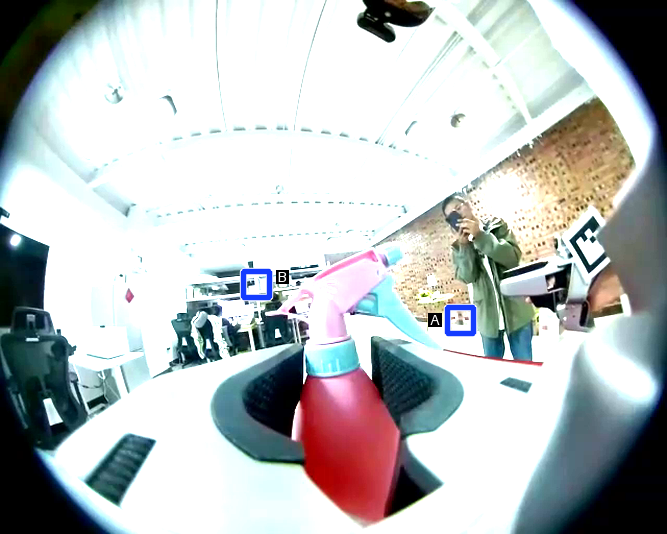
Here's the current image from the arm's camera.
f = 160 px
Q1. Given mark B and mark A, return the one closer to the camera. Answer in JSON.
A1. {"result": "mark A"}

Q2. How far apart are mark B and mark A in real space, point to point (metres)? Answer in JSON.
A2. {"result_m": 4.19}

